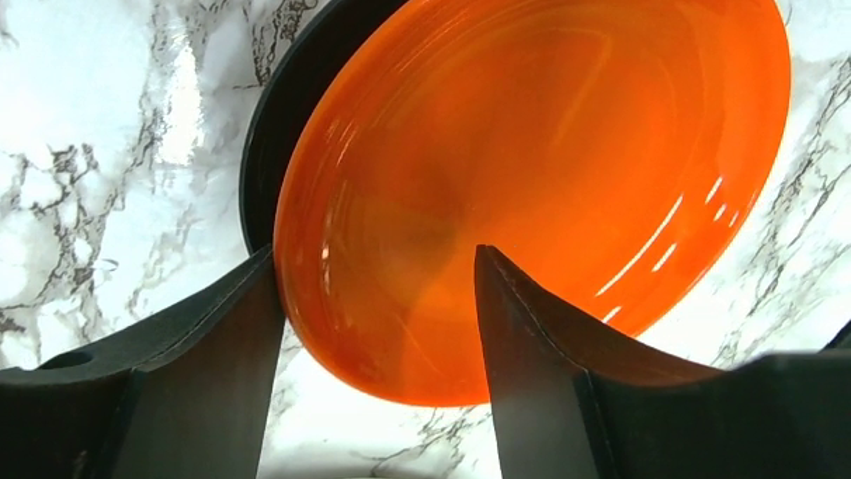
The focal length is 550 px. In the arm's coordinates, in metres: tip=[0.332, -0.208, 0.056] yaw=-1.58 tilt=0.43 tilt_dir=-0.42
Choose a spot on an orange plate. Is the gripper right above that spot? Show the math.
Orange plate: at (572, 106)
Spot straight below the gripper: (378, 243)
Error right in the picture: about 0.060 m
Error up in the picture: about 0.033 m
Picture right, in the arm's axes = (cos(yaw), sin(yaw)) = (cos(-1.58), sin(-1.58)) = (-0.009, -1.000)
Picture up, in the arm's axes = (-sin(yaw), cos(yaw)) = (1.000, -0.009)
Move = error right * picture right + error up * picture up = 0.060 * (-0.009, -1.000) + 0.033 * (1.000, -0.009) = (0.032, -0.060) m
New position = tip + move = (0.332, -0.208) + (0.032, -0.060) = (0.364, -0.268) m
Distance to move = sqrt(0.032^2 + (-0.060)^2) = 0.068 m
Lined up (within 0.02 m)? 0.068 >= 0.02, so no
